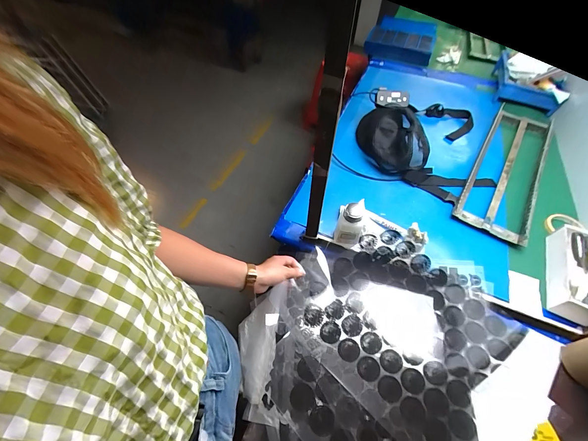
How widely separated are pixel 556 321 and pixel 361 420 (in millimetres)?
473

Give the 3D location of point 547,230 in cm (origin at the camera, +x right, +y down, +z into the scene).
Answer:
(65.6, 2.6, 72.2)

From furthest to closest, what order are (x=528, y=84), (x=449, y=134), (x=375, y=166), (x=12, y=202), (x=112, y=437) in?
(x=528, y=84) > (x=449, y=134) > (x=375, y=166) > (x=112, y=437) > (x=12, y=202)

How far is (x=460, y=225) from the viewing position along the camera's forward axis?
29.02 inches

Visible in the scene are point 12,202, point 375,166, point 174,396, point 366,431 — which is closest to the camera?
point 12,202

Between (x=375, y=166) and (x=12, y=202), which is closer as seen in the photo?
(x=12, y=202)

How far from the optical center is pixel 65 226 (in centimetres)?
18.0

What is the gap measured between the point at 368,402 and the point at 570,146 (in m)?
1.432

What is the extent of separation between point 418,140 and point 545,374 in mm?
597

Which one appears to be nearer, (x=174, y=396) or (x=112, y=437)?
(x=112, y=437)

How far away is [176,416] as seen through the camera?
0.234 metres

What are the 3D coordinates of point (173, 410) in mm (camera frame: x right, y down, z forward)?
(-100, 159, 233)

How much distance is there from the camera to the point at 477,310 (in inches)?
22.84

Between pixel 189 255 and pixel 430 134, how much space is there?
0.919m

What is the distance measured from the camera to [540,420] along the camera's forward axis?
452 millimetres

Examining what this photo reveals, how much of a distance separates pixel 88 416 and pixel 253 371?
1.293 feet

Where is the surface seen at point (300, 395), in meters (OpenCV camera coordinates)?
(0.012, 0.306, 0.486)

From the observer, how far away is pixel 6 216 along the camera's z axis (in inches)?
6.11

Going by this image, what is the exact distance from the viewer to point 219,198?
2178 mm

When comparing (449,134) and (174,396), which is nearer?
(174,396)

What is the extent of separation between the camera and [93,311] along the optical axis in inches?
6.84

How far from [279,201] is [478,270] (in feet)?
4.288

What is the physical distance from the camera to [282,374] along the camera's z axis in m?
0.505
